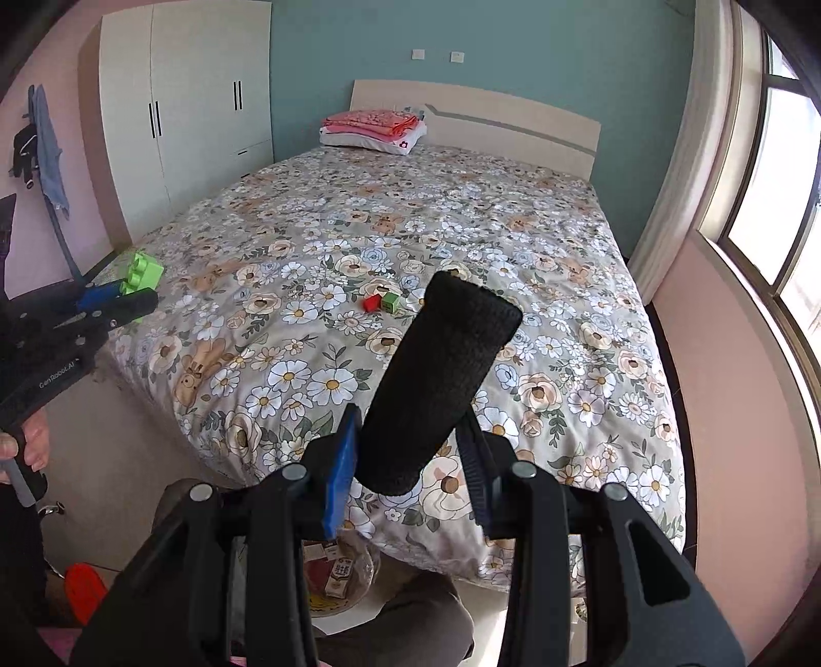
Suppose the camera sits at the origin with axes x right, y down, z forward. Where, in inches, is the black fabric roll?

0.5, 0.1, 3.8

